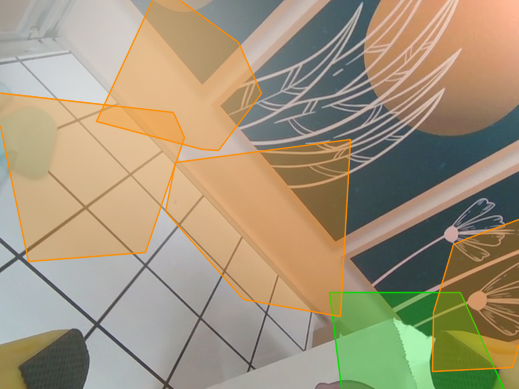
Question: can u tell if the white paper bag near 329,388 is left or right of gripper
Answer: Should be right.

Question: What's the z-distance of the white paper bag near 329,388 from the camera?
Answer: 22.8 centimetres from the camera.

